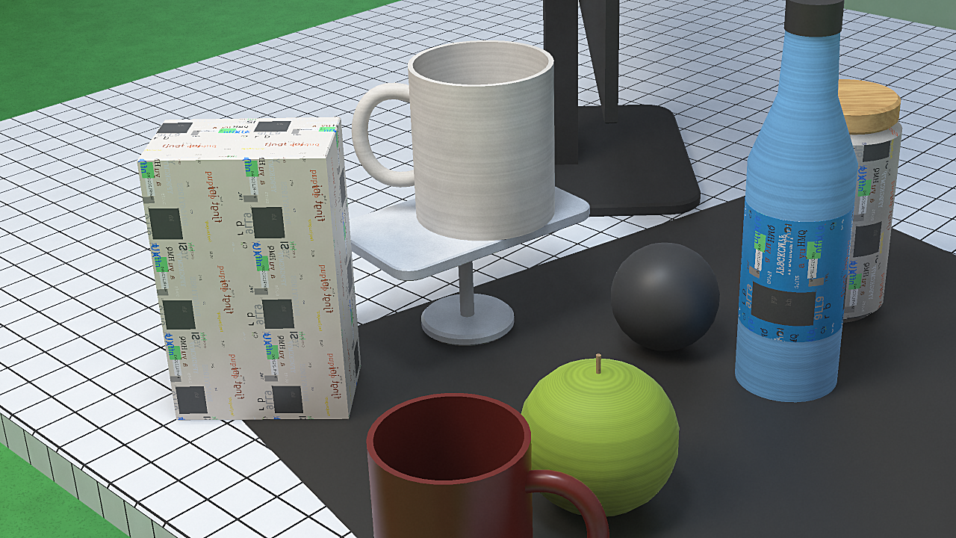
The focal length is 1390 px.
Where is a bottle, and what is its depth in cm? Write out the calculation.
Location: (798, 219)
Edges: (745, 196), (853, 203)
Span in the image = sqrt((853 - 745)^2 + (203 - 196)^2) = 108 px
Actual span: about 5.8 cm
Distance = focal length * actual span / span in the image = 1390 * 5.8 / 108 = 74.6 cm
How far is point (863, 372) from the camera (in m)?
0.831
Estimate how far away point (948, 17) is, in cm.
395.6
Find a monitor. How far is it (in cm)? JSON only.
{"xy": [624, 151], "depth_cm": 113.5}
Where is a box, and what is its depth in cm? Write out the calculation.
Location: (253, 267)
Edges: (237, 119), (261, 419)
Span in the image = sqrt((261 - 237)^2 + (419 - 119)^2) = 301 px
Actual span: about 17.3 cm
Distance = focal length * actual span / span in the image = 1390 * 17.3 / 301 = 79.9 cm
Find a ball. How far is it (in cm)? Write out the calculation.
Location: (665, 297)
Edges: (611, 297), (719, 297)
Span in the image = 719 - 611 = 108 px
Actual span: about 6.5 cm
Distance = focal length * actual span / span in the image = 1390 * 6.5 / 108 = 83.7 cm
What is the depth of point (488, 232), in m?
0.829
